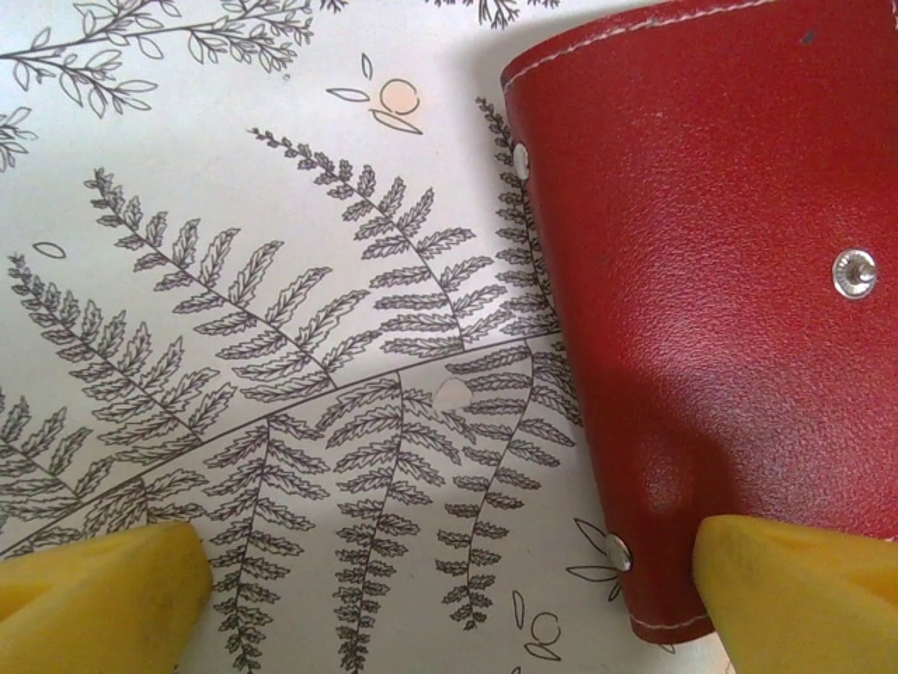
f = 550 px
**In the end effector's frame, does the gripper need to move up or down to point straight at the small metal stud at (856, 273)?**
up

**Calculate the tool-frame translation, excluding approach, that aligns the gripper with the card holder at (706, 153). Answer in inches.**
right by 1.6, up by 2.4

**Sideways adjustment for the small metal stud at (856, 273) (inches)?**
right by 2.7

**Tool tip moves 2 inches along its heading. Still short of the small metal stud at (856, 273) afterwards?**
no

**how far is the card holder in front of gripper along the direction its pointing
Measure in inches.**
1.0

